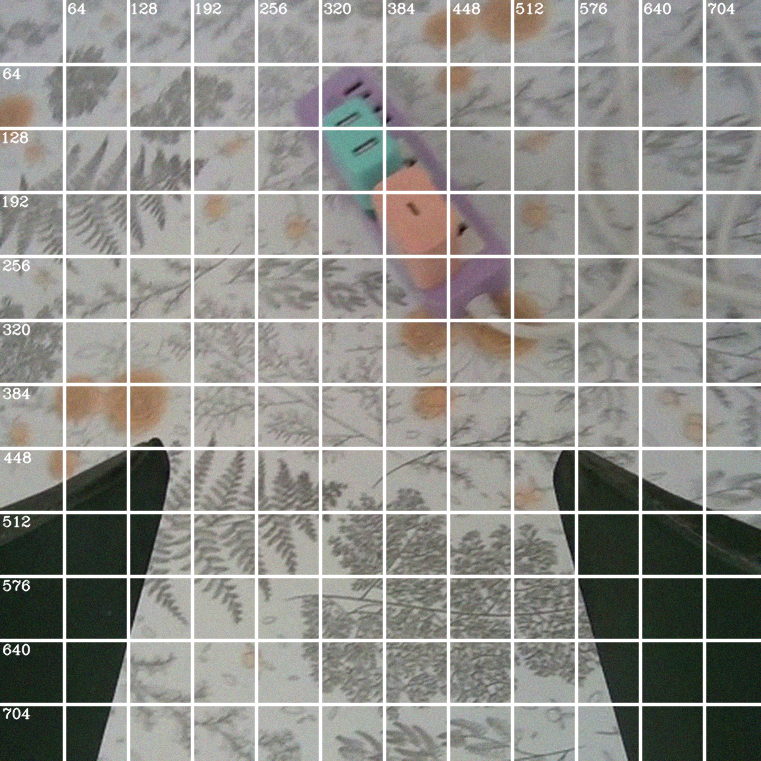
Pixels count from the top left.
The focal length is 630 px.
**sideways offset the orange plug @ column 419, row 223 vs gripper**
It comes to 25 millimetres to the right.

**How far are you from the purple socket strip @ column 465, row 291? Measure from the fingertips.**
Around 182 millimetres, I'd say.

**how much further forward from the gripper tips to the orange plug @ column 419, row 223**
Estimated 151 millimetres.

